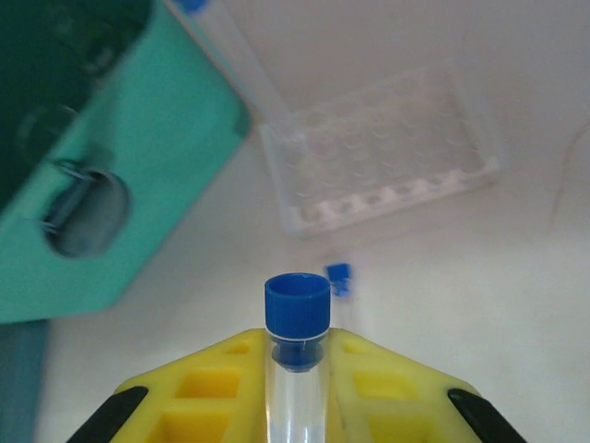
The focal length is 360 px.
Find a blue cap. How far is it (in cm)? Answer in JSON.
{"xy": [296, 297], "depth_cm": 7.8}
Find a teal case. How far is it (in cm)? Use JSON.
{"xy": [160, 126], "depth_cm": 20.1}
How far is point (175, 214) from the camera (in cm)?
27.1
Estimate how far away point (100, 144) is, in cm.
17.8
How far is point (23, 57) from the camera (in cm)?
25.7
